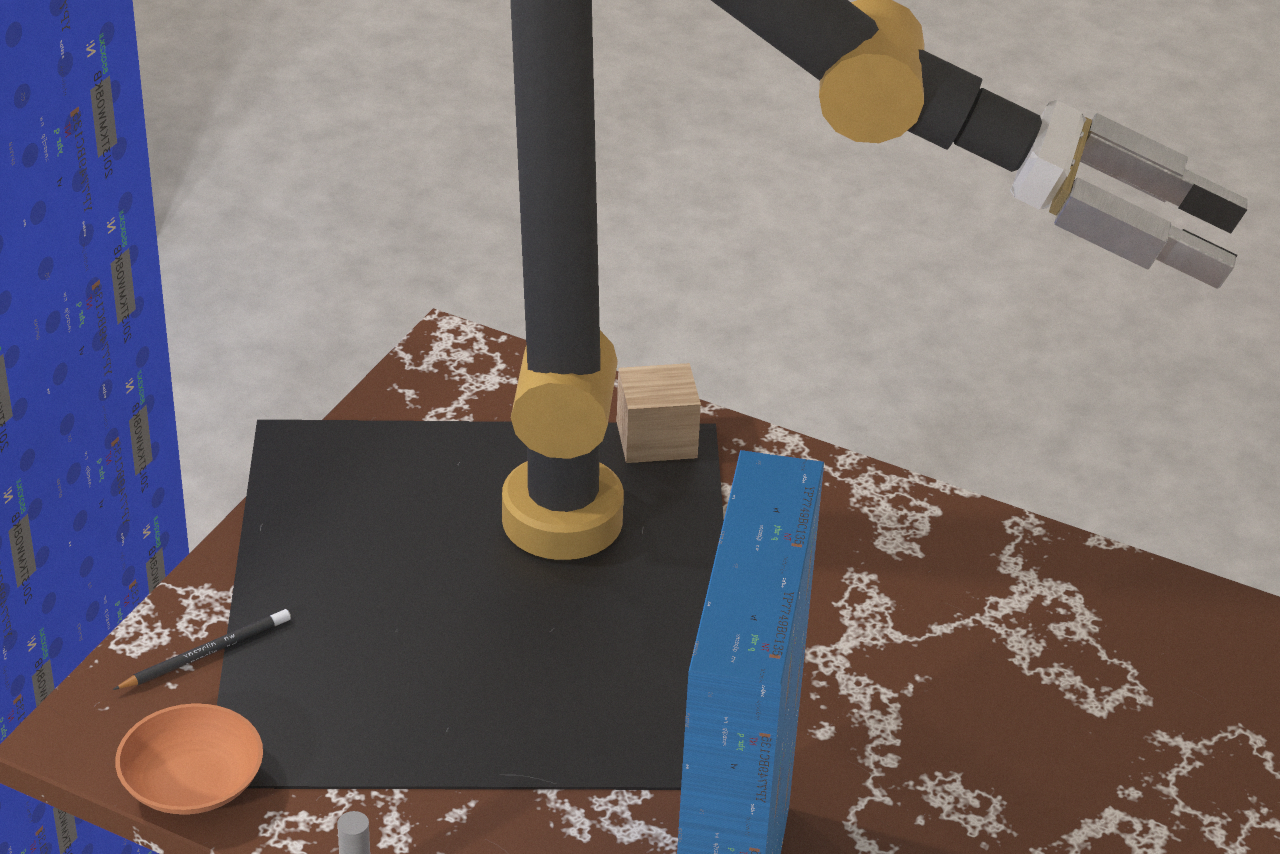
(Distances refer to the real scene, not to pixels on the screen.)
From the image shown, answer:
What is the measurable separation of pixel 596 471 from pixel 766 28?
393 millimetres

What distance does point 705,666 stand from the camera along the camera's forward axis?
4.666 feet

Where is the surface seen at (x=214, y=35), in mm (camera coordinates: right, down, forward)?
(-706, -650, 4270)

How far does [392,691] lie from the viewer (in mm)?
1829

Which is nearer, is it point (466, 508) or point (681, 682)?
point (681, 682)

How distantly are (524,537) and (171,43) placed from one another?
2513 mm

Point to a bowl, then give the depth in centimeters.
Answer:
(189, 758), 176.6 centimeters

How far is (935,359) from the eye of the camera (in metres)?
3.644

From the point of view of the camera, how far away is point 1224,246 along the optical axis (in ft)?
12.756

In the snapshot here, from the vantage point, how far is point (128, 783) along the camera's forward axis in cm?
172.5

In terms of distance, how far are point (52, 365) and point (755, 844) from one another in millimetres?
982

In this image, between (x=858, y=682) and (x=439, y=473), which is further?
(x=439, y=473)

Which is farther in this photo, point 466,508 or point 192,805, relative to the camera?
point 466,508

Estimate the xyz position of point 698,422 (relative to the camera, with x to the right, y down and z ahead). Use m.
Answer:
(0.046, -0.004, 2.020)

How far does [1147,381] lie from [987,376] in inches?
8.89

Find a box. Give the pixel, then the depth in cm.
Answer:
(750, 661), 142.6 cm

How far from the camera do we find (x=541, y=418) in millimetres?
1864

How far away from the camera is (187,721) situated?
1777mm

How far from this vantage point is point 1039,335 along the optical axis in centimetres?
369.7
